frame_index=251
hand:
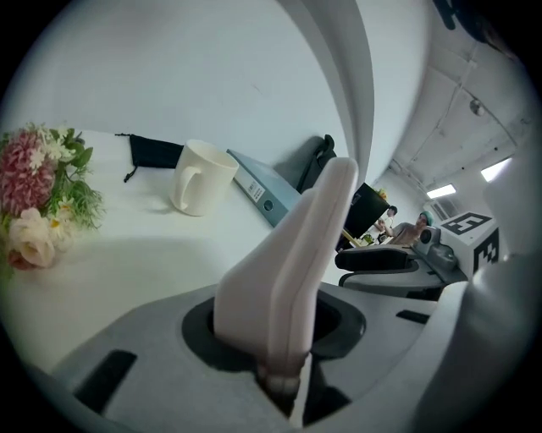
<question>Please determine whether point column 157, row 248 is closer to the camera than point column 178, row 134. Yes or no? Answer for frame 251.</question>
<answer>yes</answer>
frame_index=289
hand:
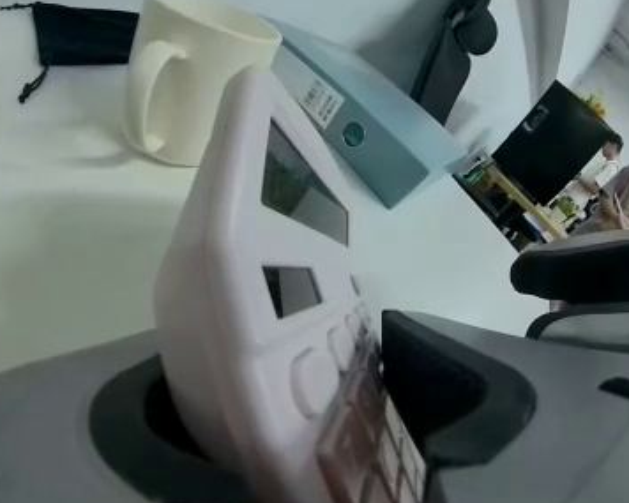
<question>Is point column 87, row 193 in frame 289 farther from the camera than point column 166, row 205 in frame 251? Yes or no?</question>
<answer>no</answer>
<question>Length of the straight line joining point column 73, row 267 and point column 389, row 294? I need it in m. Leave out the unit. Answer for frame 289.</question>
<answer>0.192</answer>
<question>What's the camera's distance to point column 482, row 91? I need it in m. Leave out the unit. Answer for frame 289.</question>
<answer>1.249</answer>
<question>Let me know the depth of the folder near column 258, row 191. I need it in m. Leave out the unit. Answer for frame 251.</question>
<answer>0.322</answer>
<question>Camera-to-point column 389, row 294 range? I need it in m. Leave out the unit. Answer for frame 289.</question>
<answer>0.199</answer>
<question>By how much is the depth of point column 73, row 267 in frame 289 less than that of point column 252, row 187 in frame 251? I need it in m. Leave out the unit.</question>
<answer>0.234</answer>
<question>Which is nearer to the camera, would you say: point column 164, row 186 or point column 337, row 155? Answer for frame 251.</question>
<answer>point column 164, row 186</answer>
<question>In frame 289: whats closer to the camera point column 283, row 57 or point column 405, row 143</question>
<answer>point column 405, row 143</answer>
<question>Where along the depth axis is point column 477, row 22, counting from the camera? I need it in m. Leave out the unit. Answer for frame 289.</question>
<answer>0.482</answer>
